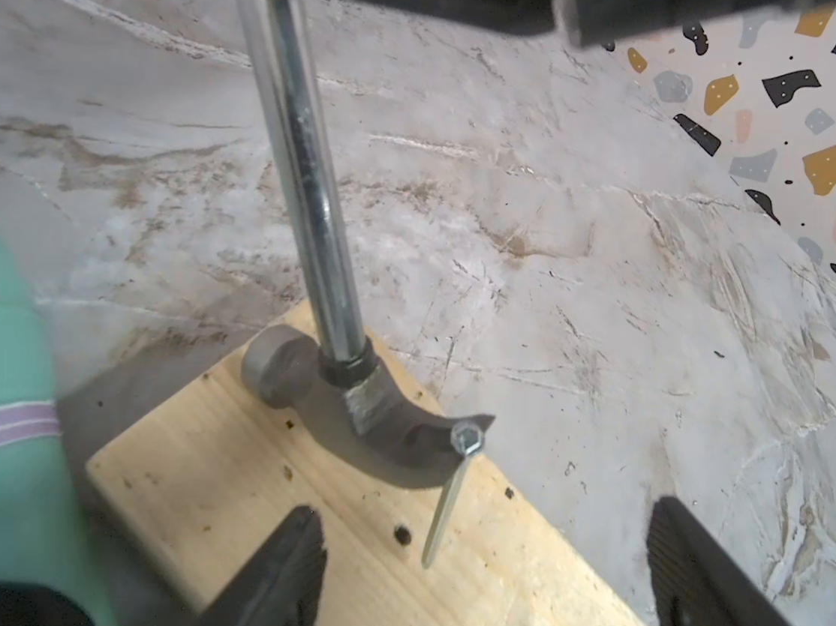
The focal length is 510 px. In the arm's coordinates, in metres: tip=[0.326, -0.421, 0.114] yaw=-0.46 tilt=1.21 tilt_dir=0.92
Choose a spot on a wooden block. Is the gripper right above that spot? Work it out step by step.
Wooden block: at (201, 477)
Where the gripper would land: (384, 577)
Gap right in the image ≈ -0.051 m
Gap up in the image ≈ 0.017 m
Image right, in the arm's axes = (cos(yaw), sin(yaw)) = (cos(-0.46), sin(-0.46)) = (0.896, -0.444)
Image up, in the arm's axes = (-sin(yaw), cos(yaw)) = (0.444, 0.896)
Move = gap right · image right + gap up · image up = -0.051 · (0.896, -0.444) + 0.017 · (0.444, 0.896) = (-0.038, 0.038) m
New position = tip + move = (0.326, -0.421) + (-0.038, 0.038) = (0.288, -0.383) m
Distance to move = √((-0.038)² + 0.038²) = 0.054 m
Lined up (within 0.02 m)? 0.054 ≥ 0.02, so no
